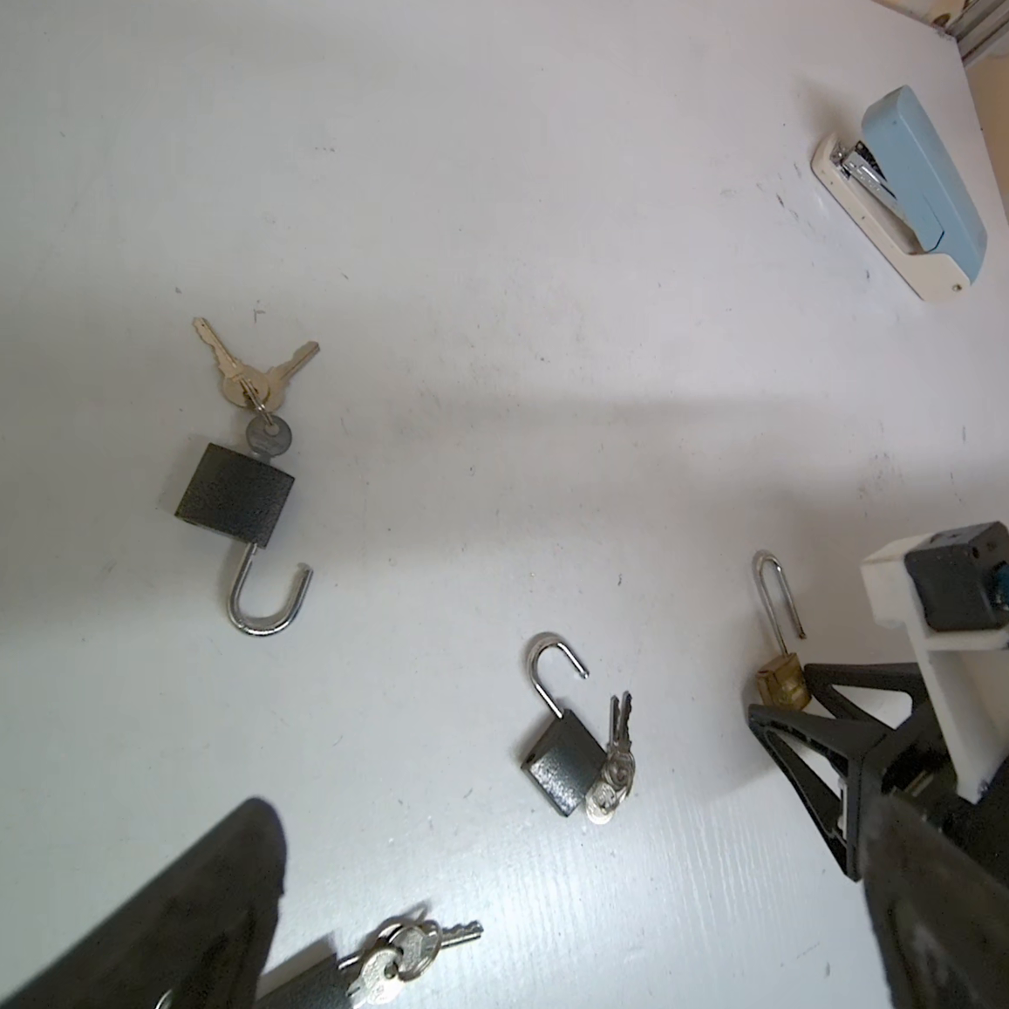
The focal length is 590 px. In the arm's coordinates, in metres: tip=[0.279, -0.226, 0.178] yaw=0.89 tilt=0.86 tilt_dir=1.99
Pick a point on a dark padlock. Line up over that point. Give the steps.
Dark padlock: pixel (562, 766)
Spot straight below the gripper: (376, 747)
Offset right in the picture ≈ 0.077 m
Offset up in the picture ≈ -0.011 m
Picture right, in the arm's axes = (cos(yaw), sin(yaw)) = (cos(0.89), sin(0.89)) = (0.629, 0.777)
Picture up, in the arm's axes = (-sin(yaw), cos(yaw)) = (-0.777, 0.629)
Move = offset right · picture right + offset up · picture up = 0.077 · (0.629, 0.777) + (-0.011) · (-0.777, 0.629) = (0.057, 0.053) m
Target = tip + move = (0.279, -0.226) + (0.057, 0.053) = (0.336, -0.173) m
Length of the move = √(0.057² + 0.053²) = 0.078 m
Already lined up (within 0.02 m)? 0.078 ≥ 0.02, so no
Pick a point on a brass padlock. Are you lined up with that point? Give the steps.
Brass padlock: pixel (783, 692)
Spot straight below the gripper: (376, 747)
Offset right in the picture ≈ 0.209 m
Offset up in the picture ≈ 0.016 m
Picture right, in the arm's axes = (cos(yaw), sin(yaw)) = (cos(0.89), sin(0.89)) = (0.629, 0.777)
Picture up, in the arm's axes = (-sin(yaw), cos(yaw)) = (-0.777, 0.629)
Move = offset right · picture right + offset up · picture up = 0.209 · (0.629, 0.777) + 0.016 · (-0.777, 0.629) = (0.119, 0.172) m
Target = tip + move = (0.279, -0.226) + (0.119, 0.172) = (0.398, -0.054) m
Length of the move = √(0.119² + 0.172²) = 0.209 m
Lined up (within 0.02 m)? 0.209 ≥ 0.02, so no
